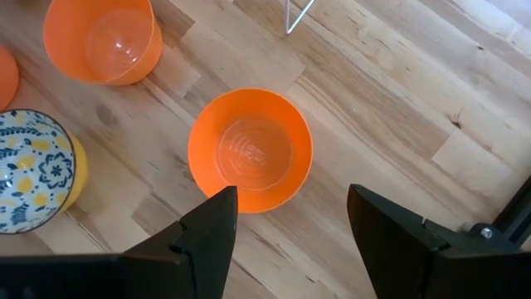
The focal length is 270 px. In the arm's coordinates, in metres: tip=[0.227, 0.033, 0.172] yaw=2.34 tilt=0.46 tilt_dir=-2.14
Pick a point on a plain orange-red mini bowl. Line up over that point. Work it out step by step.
Plain orange-red mini bowl: pixel (250, 144)
Spot straight below the gripper: (300, 183)
Offset right in the image ≈ -0.055 m
Offset up in the image ≈ 0.041 m
Image right, in the arm's axes = (cos(yaw), sin(yaw)) = (cos(2.34), sin(2.34)) = (-0.696, 0.718)
Image up, in the arm's axes = (-sin(yaw), cos(yaw)) = (-0.718, -0.696)
Move = offset right × image right + offset up × image up = -0.055 × (-0.696, 0.718) + 0.041 × (-0.718, -0.696) = (0.009, -0.068) m
Goal = tip + move = (0.227, 0.033) + (0.009, -0.068) = (0.236, -0.035) m
Distance to move = √(0.009² + (-0.068)²) = 0.069 m
Lined up before moving (within 0.02 m)? 0.069 ≥ 0.02, so no
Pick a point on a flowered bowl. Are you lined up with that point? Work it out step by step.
Flowered bowl: pixel (43, 158)
Spot straight below the gripper: (300, 183)
Offset right in the image ≈ -0.294 m
Offset up in the image ≈ 0.026 m
Image right, in the arm's axes = (cos(yaw), sin(yaw)) = (cos(2.34), sin(2.34)) = (-0.696, 0.718)
Image up, in the arm's axes = (-sin(yaw), cos(yaw)) = (-0.718, -0.696)
Move = offset right × image right + offset up × image up = -0.294 × (-0.696, 0.718) + 0.026 × (-0.718, -0.696) = (0.186, -0.229) m
Goal = tip + move = (0.227, 0.033) + (0.186, -0.229) = (0.413, -0.196) m
Distance to move = √(0.186² + (-0.229)²) = 0.295 m
Lined up (within 0.02 m)? 0.295 ≥ 0.02, so no
